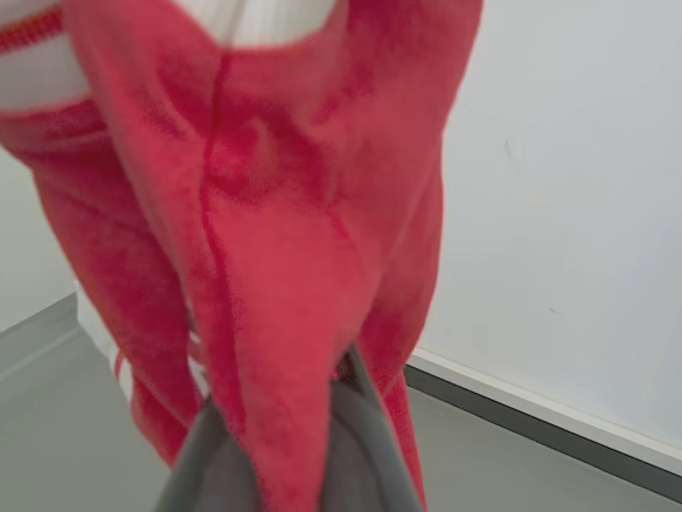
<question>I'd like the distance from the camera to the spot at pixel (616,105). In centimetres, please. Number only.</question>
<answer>55.9</answer>
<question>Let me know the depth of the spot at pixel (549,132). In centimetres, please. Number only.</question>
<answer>60.7</answer>
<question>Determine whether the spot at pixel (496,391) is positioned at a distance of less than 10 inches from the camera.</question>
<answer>nope</answer>
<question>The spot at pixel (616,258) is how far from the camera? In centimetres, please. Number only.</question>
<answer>62.4</answer>
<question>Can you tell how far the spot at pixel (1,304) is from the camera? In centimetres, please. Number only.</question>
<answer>74.5</answer>
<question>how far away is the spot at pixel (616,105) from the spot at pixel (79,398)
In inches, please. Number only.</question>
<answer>27.5</answer>
